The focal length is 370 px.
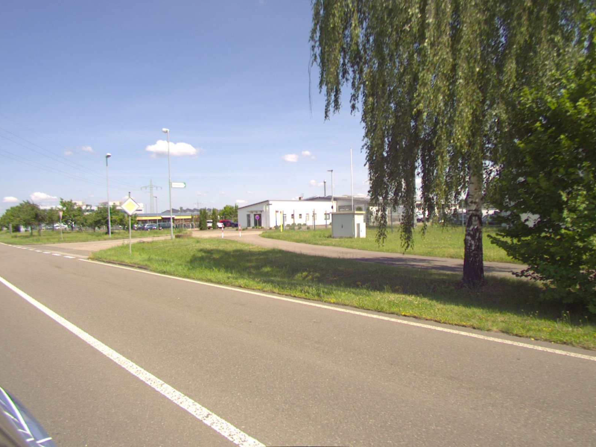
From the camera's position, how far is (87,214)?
57.5 metres

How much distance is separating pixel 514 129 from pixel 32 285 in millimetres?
12331

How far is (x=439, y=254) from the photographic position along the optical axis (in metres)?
14.0

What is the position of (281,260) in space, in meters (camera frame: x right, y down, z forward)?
(-0.60, 1.35, 14.00)

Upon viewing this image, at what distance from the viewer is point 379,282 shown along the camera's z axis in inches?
386

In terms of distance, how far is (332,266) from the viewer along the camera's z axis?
12.0m

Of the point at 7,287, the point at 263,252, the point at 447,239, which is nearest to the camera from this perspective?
the point at 7,287

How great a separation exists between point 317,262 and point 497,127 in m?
7.17

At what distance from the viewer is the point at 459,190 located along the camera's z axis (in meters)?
9.23

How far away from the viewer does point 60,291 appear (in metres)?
9.15

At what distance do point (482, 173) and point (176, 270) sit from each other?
9175 mm

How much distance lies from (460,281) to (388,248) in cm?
803

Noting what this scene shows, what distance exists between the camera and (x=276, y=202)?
65.6 meters

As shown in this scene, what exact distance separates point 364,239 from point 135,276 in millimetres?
13980

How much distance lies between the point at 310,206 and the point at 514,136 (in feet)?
209

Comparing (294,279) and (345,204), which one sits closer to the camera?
(294,279)

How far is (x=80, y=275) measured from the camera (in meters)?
12.1

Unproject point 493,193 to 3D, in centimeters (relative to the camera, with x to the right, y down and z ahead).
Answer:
(398, -59, 745)

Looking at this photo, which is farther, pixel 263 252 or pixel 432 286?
pixel 263 252

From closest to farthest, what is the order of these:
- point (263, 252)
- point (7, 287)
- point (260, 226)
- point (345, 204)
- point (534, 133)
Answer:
point (534, 133) → point (7, 287) → point (263, 252) → point (260, 226) → point (345, 204)

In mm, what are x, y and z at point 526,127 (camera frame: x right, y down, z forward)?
(4382, -1776, 6979)

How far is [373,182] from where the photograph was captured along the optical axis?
9.15 m

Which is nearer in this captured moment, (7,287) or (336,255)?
(7,287)
